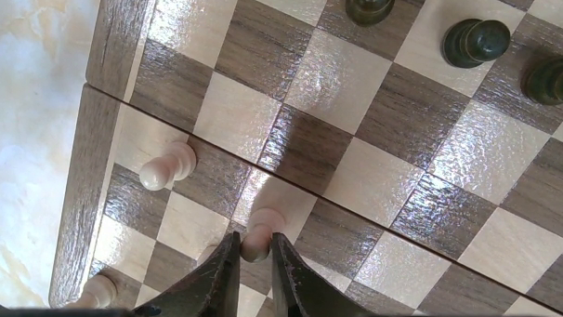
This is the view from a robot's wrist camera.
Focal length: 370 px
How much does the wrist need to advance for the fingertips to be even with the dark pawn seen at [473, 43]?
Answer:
1.7 cm.
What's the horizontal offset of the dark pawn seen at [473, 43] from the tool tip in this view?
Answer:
6.2 cm to the right.
